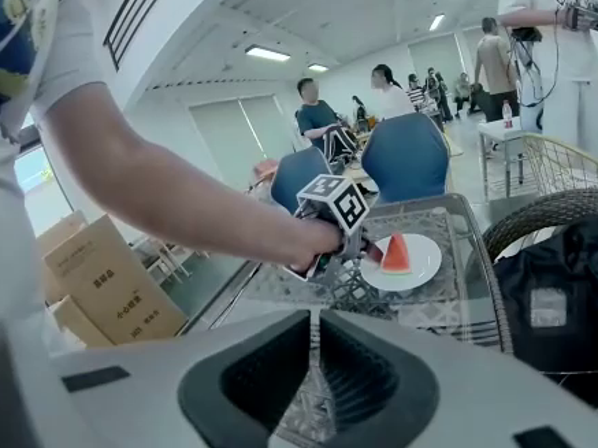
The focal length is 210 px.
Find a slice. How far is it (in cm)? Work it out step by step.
Position in the image: (394, 262)
Endpoints: (396, 233), (396, 273)
Span in the image = 273 - 233 = 40 px
Real span ≈ 7.4 cm
Depth = focal length × real span / span in the image = 210 × 7.4 / 40 = 38.9 cm
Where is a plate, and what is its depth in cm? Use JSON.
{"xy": [424, 255], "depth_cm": 36.6}
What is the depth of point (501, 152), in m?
2.553
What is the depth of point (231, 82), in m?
4.358
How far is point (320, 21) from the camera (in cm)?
286.0
